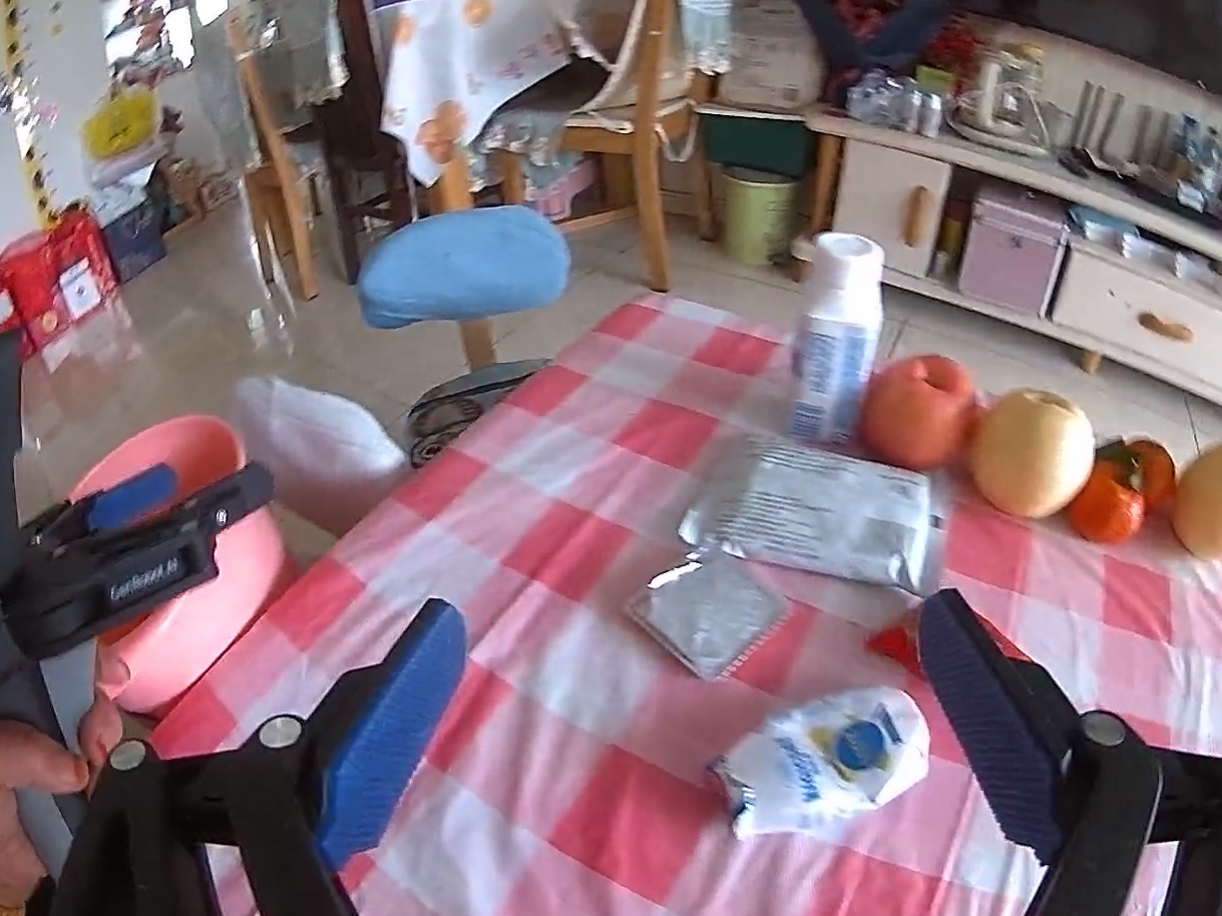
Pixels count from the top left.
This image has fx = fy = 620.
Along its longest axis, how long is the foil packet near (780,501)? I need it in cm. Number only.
14.6
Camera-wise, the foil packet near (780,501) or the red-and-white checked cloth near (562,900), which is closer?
red-and-white checked cloth
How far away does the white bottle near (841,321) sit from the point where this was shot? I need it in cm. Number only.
34.3
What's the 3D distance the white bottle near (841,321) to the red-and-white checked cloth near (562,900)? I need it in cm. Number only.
32.7
